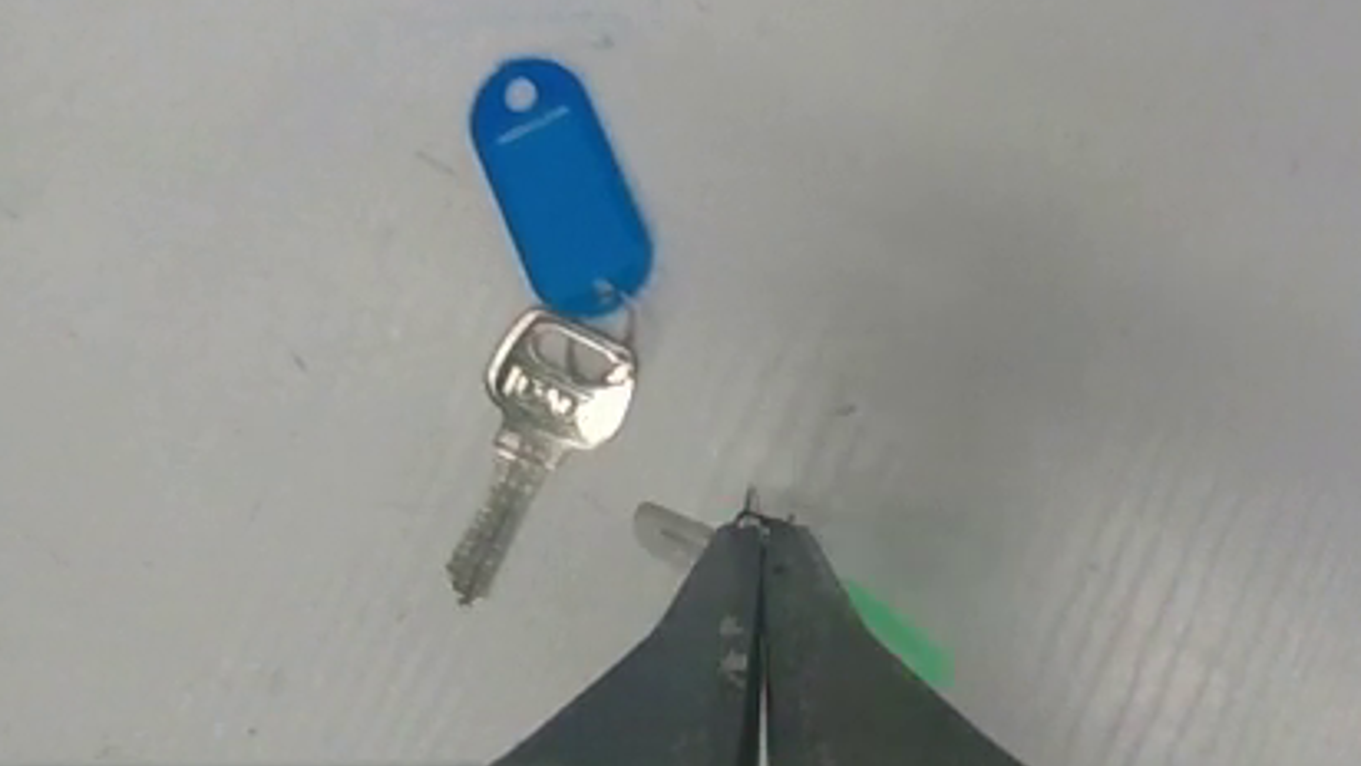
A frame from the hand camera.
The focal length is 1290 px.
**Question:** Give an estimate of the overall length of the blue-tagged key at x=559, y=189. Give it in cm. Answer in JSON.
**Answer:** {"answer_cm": 4.8}

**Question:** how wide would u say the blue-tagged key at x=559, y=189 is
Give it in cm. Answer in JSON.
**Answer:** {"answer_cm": 2.2}

